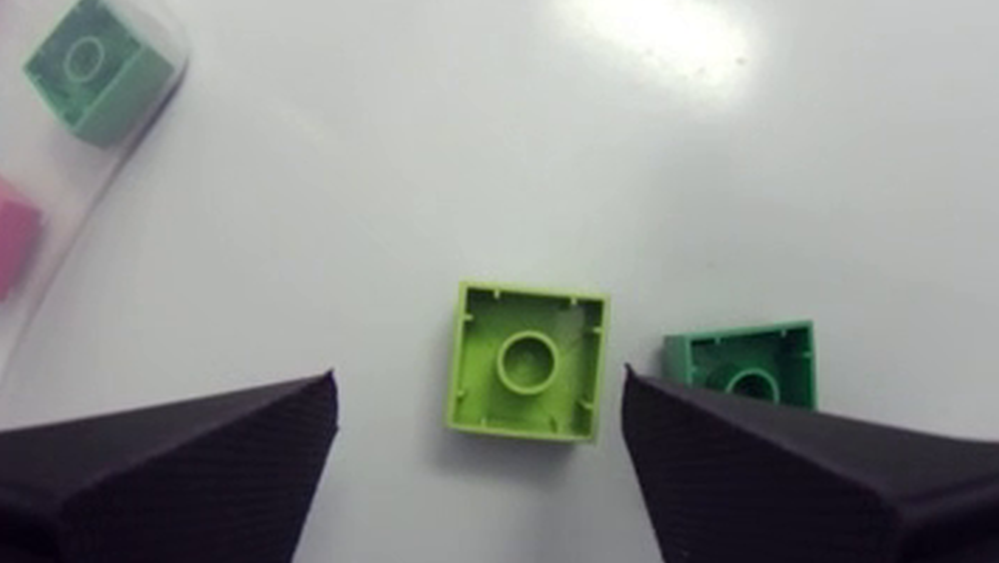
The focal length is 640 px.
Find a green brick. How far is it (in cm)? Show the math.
Position in the image: (524, 378)
Edge pixels: (455, 355), (600, 371)
Size in pixels = sqrt((600 - 455)^2 + (371 - 355)^2) = 146 px
Physical size ≈ 3.2 cm
Depth = focal length * physical size / size in pixels = 640 * 3.2 / 146 = 14.0 cm
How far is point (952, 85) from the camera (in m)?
0.157
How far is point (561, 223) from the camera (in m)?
0.156
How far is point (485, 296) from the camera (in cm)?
13.8
